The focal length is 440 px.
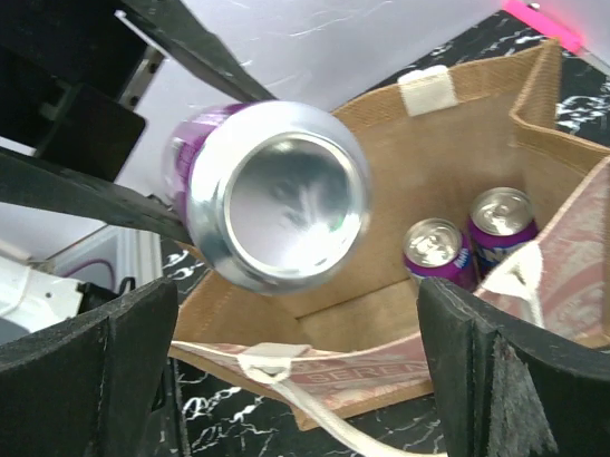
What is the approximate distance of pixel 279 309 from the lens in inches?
18.89

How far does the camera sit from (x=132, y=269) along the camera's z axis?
2.491 ft

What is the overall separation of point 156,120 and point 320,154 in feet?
2.132

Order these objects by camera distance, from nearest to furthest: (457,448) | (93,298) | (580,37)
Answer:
(457,448), (93,298), (580,37)

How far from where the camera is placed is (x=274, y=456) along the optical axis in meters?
0.483

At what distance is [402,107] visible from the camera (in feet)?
1.152

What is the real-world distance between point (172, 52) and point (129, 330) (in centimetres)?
14.2

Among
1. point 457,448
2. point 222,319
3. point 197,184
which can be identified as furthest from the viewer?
point 222,319

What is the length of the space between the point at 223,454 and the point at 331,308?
21.2 cm

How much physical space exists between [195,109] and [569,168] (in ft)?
1.943

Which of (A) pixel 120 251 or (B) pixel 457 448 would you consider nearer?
(B) pixel 457 448

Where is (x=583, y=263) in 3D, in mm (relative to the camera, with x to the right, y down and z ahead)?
(203, 26, 309)

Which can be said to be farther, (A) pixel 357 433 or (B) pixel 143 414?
(A) pixel 357 433

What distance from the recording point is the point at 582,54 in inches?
23.89

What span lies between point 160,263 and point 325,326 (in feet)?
1.108

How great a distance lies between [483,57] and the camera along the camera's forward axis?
2.237 feet

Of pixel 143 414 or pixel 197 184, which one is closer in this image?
pixel 143 414

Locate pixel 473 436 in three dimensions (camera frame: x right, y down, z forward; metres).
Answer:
(0.039, 0.049, 0.100)

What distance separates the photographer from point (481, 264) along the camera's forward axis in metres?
0.440

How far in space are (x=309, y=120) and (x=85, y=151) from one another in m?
0.136

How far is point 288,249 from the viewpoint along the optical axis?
0.145 m

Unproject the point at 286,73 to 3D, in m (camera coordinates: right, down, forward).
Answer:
(-0.030, -0.253, 0.718)

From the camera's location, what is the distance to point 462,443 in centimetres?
10.7
